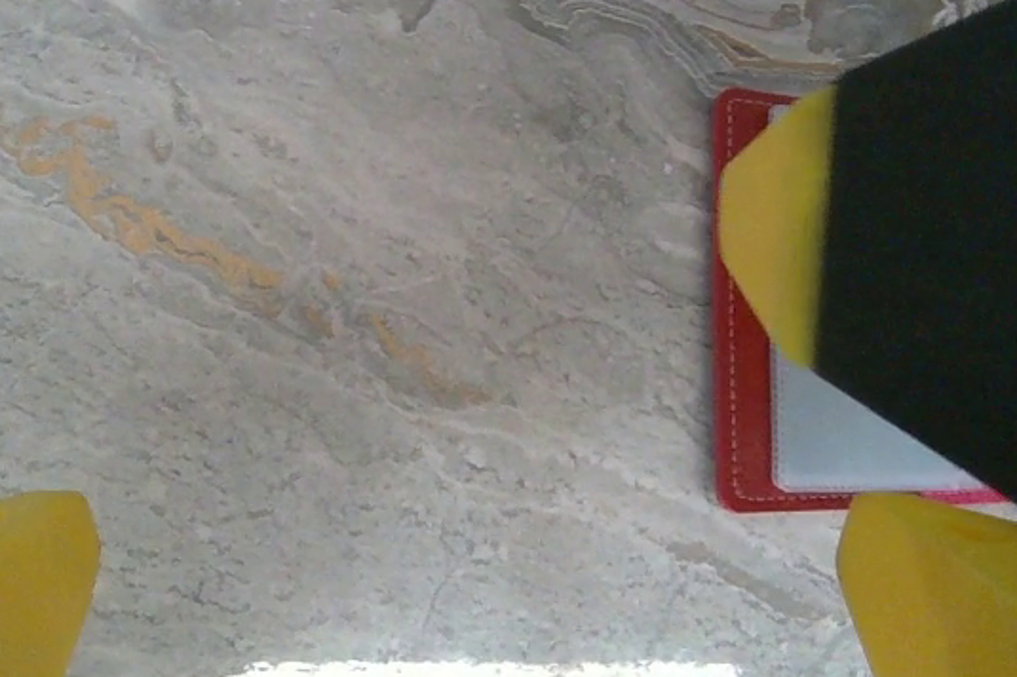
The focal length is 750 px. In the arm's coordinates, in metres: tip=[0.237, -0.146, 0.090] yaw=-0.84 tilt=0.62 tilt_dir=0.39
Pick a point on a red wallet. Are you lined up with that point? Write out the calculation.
Red wallet: pixel (744, 438)
Going straight down, the gripper lands at: (386, 455)
Offset right in the image ≈ 0.086 m
Offset up in the image ≈ 0.002 m
Image right, in the arm's axes = (cos(yaw), sin(yaw)) = (cos(-0.84), sin(-0.84)) = (0.667, -0.745)
Image up, in the arm's axes = (-sin(yaw), cos(yaw)) = (0.745, 0.667)
Move = offset right · image right + offset up · image up = 0.086 · (0.667, -0.745) + 0.002 · (0.745, 0.667) = (0.059, -0.063) m
Target = tip + move = (0.237, -0.146) + (0.059, -0.063) = (0.296, -0.209) m
Distance to move = √(0.059² + (-0.063)²) = 0.086 m
Lined up (within 0.02 m)? 0.086 ≥ 0.02, so no
